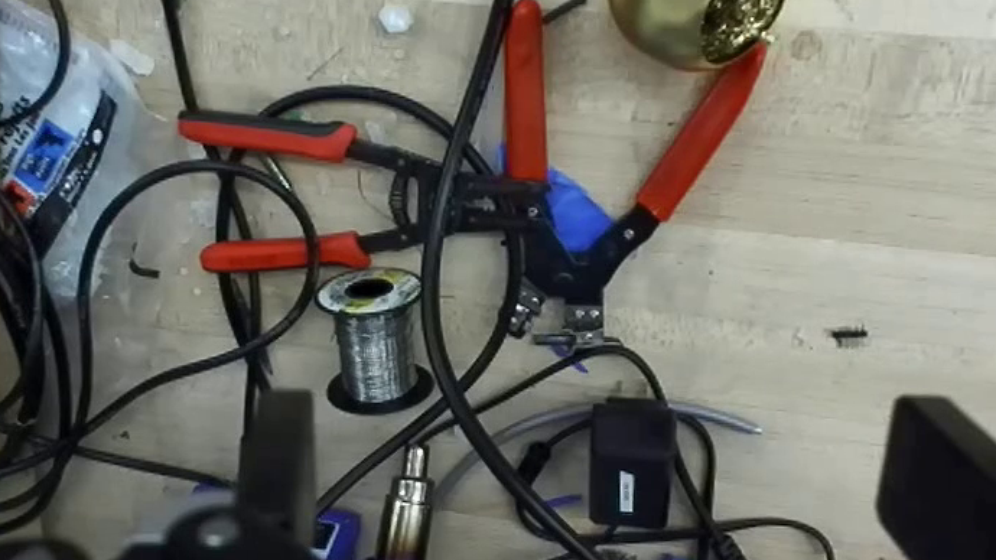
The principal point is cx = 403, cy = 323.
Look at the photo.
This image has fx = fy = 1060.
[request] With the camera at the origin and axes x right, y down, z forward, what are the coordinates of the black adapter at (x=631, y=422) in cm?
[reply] (10.7, 4.7, 49.4)
